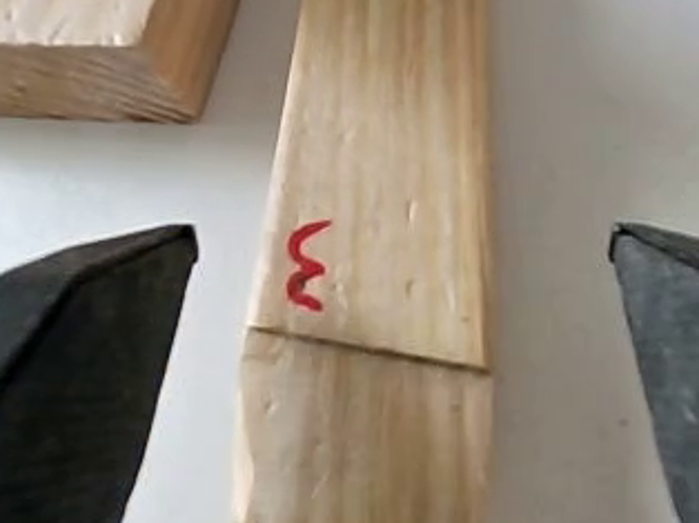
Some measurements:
1. What distance separates the loose leg at (388,72) from the camera, in inches?
4.7 inches
2. I need to know: is the spot at pixel (314,250) over 2 inches from the camera?
Yes
3. Determine whether the spot at pixel (361,401) is positioned at a distance of less than 7 inches from the camera.
Yes
4. Please compute the straight-line distance between the loose leg at (388,72) and the spot at pixel (684,401). (Unit: inches)
2.9 inches
5. How far is the spot at pixel (486,439) away from the spot at pixel (688,143), in inches?
3.0 inches
